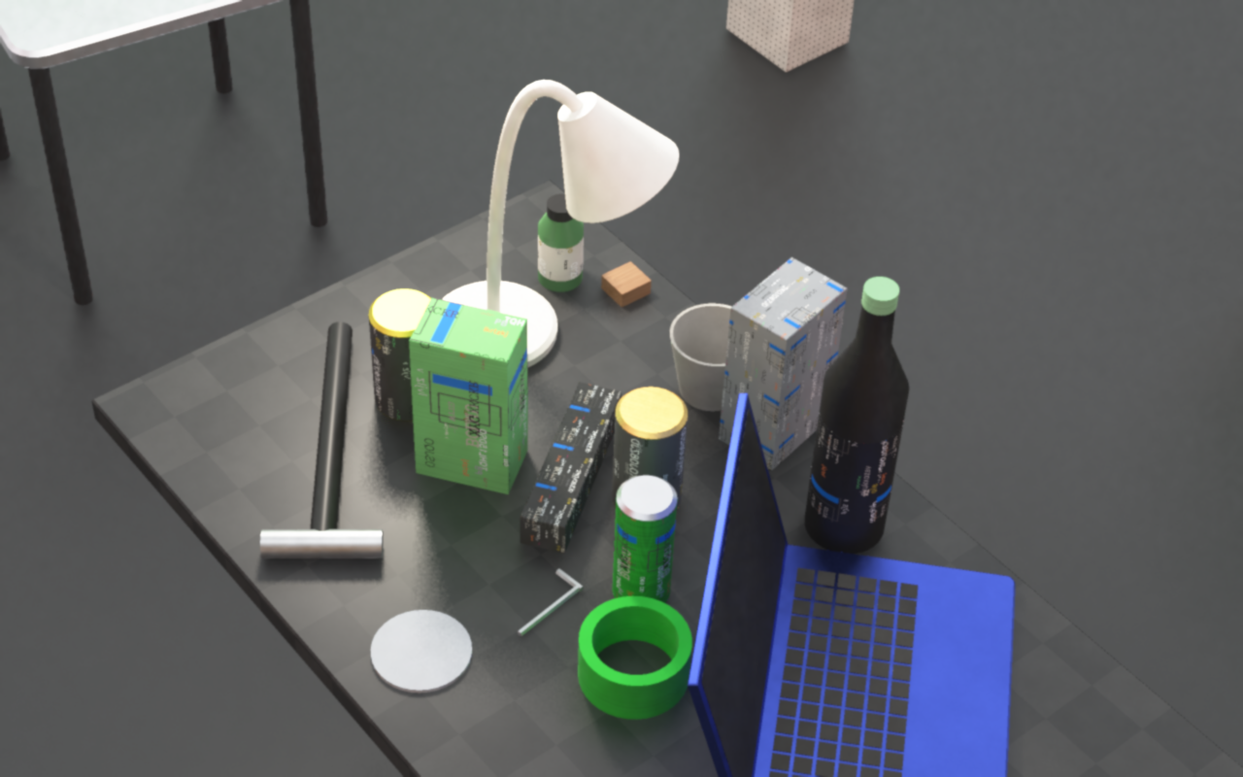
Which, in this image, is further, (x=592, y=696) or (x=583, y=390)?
(x=583, y=390)

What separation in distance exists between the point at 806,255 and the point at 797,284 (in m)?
1.328

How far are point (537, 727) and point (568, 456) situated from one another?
0.947ft

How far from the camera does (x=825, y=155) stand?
350.8cm

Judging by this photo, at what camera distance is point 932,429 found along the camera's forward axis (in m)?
3.078

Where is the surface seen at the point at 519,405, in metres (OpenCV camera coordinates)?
(-0.096, 0.016, 2.015)

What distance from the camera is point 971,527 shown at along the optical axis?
9.676ft

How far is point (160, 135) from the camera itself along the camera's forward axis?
349.1cm

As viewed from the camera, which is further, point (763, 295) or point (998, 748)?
point (763, 295)

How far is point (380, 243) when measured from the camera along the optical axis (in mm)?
3323

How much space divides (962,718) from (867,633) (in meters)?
0.118

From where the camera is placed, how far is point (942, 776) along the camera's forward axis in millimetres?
1829

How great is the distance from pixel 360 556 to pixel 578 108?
1.498ft

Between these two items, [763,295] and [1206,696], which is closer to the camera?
[763,295]

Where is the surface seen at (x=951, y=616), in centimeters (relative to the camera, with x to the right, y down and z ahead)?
(29.8, 20.6, 195.2)

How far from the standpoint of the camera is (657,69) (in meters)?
3.658

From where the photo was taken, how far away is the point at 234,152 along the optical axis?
136.43 inches
